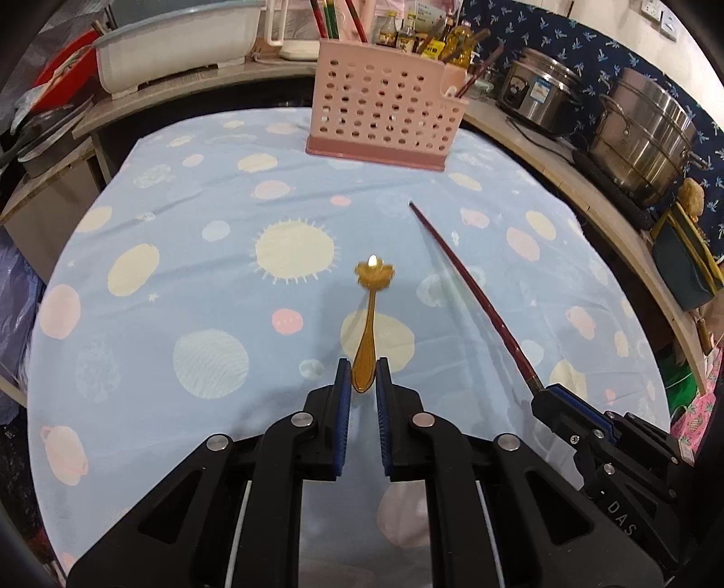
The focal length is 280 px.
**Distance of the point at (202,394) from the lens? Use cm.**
13 cm

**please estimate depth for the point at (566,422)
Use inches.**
4 in

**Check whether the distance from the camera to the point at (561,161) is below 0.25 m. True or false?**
false

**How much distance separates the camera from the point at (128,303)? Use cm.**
15 cm

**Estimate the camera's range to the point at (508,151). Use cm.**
48 cm

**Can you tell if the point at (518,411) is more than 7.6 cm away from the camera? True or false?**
true

